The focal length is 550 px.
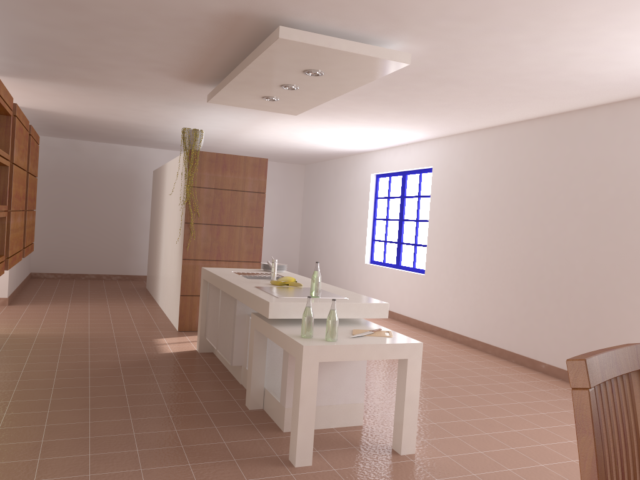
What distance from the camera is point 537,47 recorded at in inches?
139

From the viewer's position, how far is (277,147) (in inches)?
360

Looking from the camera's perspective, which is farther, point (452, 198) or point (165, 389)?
point (452, 198)

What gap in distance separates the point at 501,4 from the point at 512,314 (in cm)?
365

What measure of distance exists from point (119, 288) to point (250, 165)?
13.7 ft

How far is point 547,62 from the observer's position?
3800 mm

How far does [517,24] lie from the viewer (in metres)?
3.16

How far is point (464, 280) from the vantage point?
653 centimetres

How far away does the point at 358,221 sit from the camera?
9.17 m

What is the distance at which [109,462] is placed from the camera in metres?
2.83

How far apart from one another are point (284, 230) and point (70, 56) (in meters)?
7.25

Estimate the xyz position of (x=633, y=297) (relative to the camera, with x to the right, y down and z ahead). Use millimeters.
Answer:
(2551, 465, 4511)

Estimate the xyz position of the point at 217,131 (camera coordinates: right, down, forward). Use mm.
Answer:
(-1447, -1535, 7846)

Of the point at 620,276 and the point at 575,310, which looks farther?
the point at 575,310

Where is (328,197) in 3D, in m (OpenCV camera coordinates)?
(0.16, -0.80, 10.37)

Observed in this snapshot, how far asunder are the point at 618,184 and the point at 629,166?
167mm

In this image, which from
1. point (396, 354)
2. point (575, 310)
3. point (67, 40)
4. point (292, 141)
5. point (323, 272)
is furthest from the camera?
point (323, 272)

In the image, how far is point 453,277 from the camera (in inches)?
265

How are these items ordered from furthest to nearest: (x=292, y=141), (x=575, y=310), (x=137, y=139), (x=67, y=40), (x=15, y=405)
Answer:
(x=137, y=139) → (x=292, y=141) → (x=575, y=310) → (x=67, y=40) → (x=15, y=405)

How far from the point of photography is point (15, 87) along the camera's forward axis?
5817mm

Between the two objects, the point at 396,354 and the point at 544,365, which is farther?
the point at 544,365

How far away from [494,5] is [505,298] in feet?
11.9

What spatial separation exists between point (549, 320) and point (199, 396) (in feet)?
11.0
